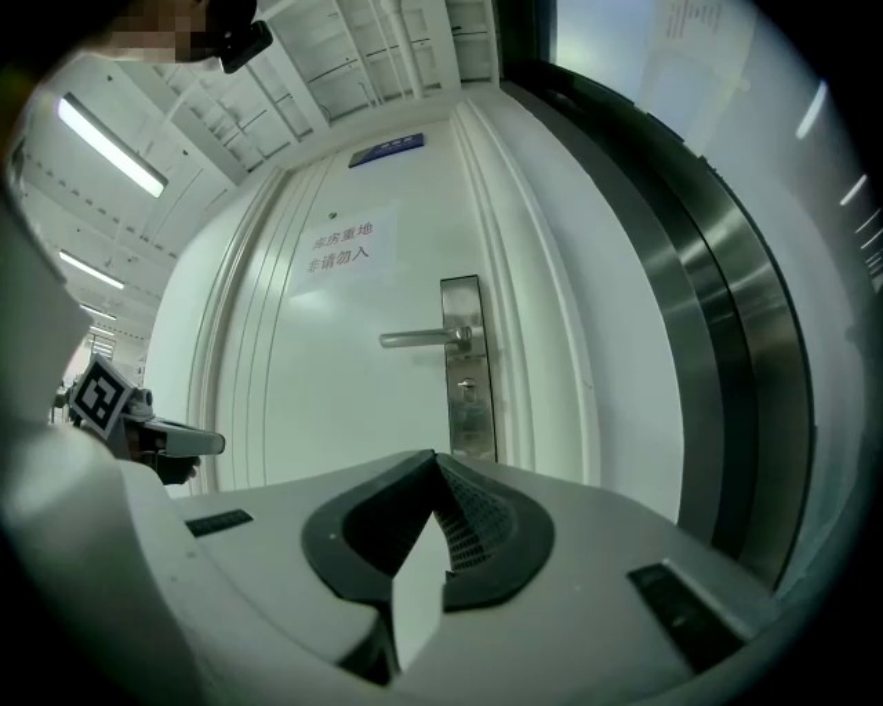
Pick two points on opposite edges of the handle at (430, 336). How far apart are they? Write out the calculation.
Physical span ~ 13.4 cm
Edge pixels: (380, 338), (471, 336)
Apparent span = sqrt((471 - 380)**2 + (338 - 336)**2) = 91 px
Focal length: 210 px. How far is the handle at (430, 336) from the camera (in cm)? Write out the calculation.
Depth = focal length * physical span / apparent span = 210 * 13.4 / 91 = 30.9 cm
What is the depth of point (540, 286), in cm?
30.5
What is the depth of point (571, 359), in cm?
26.4
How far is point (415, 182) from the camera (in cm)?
49.8
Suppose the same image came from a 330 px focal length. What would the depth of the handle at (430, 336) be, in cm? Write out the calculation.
Depth = focal length * physical span / apparent span = 330 * 13.4 / 91 = 48.6 cm
